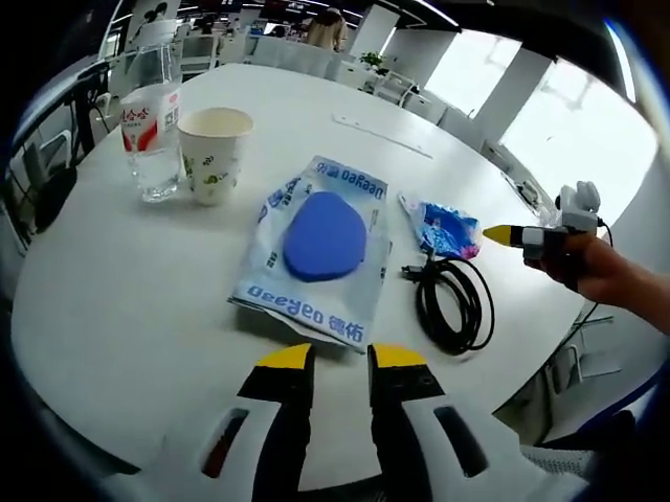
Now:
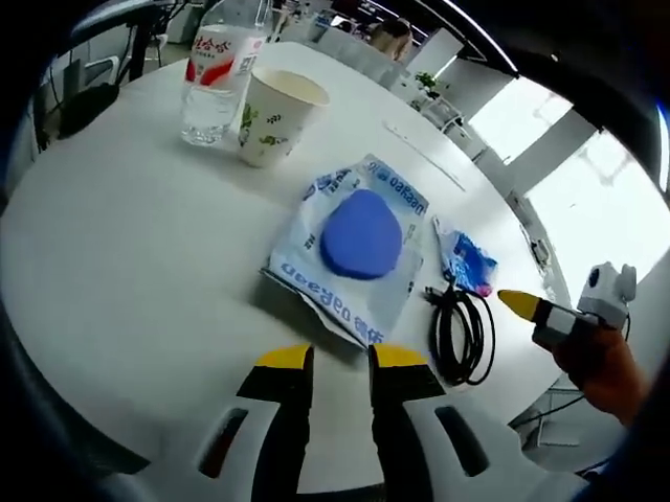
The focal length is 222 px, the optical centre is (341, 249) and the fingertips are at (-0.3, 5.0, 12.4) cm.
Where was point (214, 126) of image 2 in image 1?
[164, 181]
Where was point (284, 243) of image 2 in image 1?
[247, 268]
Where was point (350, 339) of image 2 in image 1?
[326, 339]
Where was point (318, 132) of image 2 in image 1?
[262, 151]
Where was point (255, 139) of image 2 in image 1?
[201, 182]
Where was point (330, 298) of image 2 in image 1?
[298, 307]
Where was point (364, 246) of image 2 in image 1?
[327, 246]
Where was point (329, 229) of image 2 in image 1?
[289, 242]
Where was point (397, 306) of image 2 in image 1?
[372, 295]
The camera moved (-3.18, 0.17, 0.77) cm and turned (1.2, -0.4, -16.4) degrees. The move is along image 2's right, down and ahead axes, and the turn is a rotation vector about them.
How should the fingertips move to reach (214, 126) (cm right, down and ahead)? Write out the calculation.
In image 1: (164, 181)
Lens distortion: too large to triangulate
Depth ≈ 14.8 cm
Right of the camera ≈ -11.1 cm
Down from the camera ≈ -10.8 cm
Offset = (right, down, depth) − fingertips = (-11.1, -10.8, 14.8) − (-0.3, 5.0, 12.4) = (-10.8, -15.8, 2.4) cm
If I closed now, would that point be between the fingertips? no
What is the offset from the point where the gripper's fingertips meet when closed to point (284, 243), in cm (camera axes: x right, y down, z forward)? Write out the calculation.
In image 1: (247, 268)
Lens distortion: too large to triangulate
Depth ≈ 14.9 cm
Right of the camera = (x − centre x) × depth / focal length = (284 − 341) × 14.9 / 222 = -3.8 cm
Down from the camera = (y − centre y) × depth / focal length = (243 − 249) × 14.9 / 222 = -0.4 cm
Offset = (right, down, depth) − fingertips = (-3.8, -0.4, 14.9) − (-0.3, 5.0, 12.4) = (-3.5, -5.4, 2.5) cm
If I closed now, would that point be between the fingertips? no
